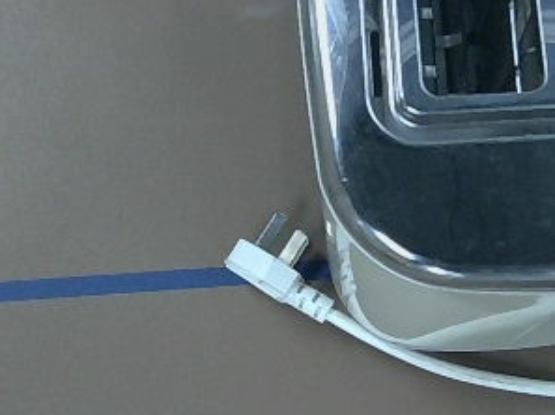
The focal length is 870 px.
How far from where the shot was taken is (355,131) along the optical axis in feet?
0.840

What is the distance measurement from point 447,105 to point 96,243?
24.4 centimetres

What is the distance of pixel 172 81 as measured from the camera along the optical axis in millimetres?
470

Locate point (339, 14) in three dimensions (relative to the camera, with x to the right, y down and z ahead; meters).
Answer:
(0.019, -0.059, 0.268)

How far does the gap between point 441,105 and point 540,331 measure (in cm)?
14.5

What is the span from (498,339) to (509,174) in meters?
0.140

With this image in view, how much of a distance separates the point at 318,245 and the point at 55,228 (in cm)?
13.4

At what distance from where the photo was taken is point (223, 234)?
444mm

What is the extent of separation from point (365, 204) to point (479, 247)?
1.38 inches

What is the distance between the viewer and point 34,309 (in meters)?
0.442

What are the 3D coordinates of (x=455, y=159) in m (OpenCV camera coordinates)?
(0.052, -0.014, 0.250)

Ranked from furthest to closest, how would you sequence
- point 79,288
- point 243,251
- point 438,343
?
point 79,288 → point 243,251 → point 438,343

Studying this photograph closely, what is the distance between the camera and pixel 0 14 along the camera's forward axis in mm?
490

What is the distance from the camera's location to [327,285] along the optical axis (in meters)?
0.428

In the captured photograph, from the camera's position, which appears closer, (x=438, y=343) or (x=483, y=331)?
(x=483, y=331)

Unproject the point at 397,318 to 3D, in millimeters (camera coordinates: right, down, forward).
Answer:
(49, 45, 350)

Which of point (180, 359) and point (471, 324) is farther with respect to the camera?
point (180, 359)

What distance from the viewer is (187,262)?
0.442m

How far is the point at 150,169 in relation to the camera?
0.457 metres

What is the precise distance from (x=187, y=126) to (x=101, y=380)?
0.136 meters

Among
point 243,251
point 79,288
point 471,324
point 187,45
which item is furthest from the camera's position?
point 187,45

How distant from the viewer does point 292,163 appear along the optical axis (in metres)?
0.450

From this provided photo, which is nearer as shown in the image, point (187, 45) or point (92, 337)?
point (92, 337)
